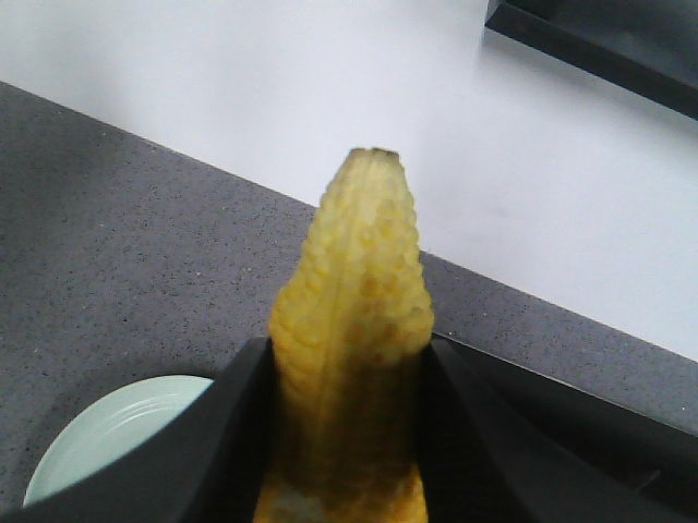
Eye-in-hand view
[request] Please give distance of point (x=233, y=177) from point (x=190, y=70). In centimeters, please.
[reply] 13.0 cm
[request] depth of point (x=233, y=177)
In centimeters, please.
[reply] 60.8 cm
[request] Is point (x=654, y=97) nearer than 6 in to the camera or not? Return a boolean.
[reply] False
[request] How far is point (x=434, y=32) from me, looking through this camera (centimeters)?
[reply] 42.7 cm
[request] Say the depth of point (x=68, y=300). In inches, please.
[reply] 18.9 in
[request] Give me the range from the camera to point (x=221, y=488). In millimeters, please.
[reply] 74 mm
